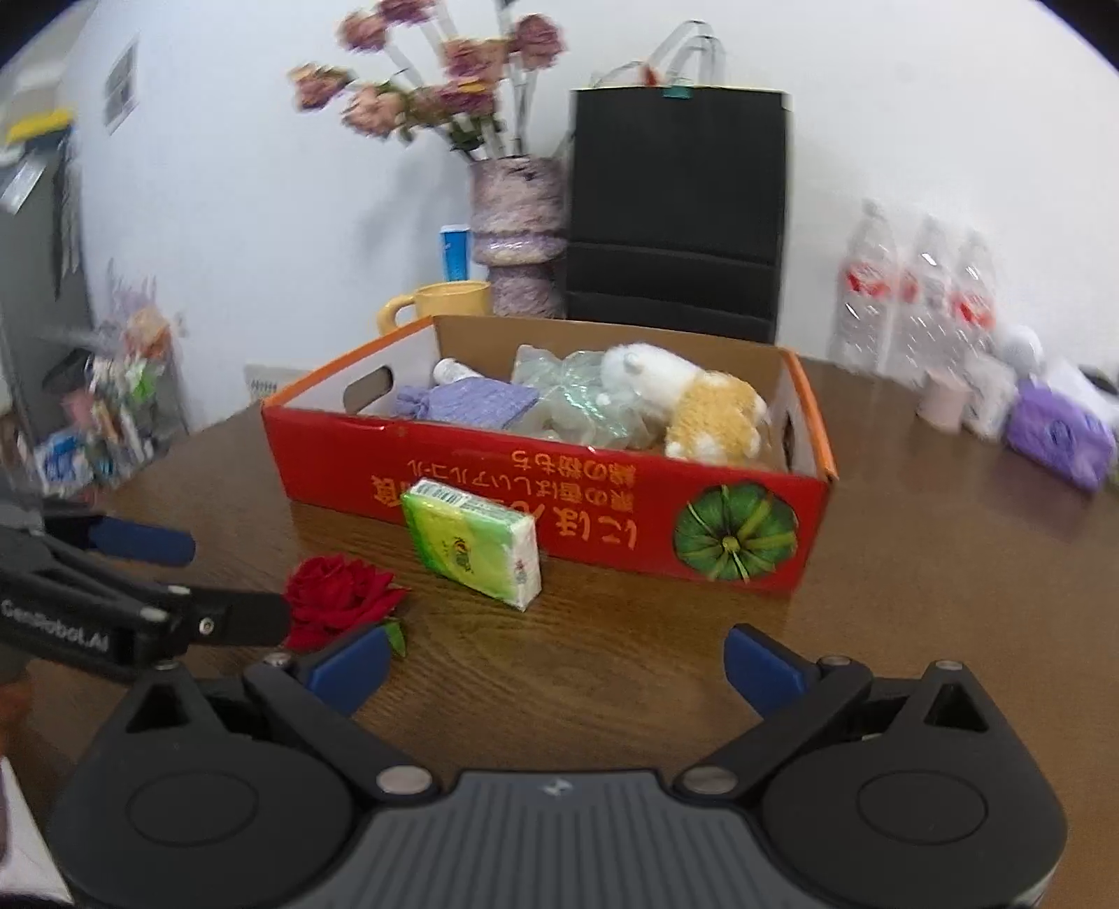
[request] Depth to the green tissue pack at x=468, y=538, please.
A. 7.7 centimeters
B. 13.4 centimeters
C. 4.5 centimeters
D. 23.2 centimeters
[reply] D
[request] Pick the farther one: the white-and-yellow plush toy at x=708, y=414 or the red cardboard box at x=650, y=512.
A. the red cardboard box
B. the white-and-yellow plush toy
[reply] B
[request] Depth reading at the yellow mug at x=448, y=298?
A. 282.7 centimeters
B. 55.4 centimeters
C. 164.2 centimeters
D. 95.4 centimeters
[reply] B
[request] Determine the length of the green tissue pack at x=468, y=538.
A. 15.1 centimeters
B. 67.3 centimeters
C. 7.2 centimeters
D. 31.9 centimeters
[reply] C
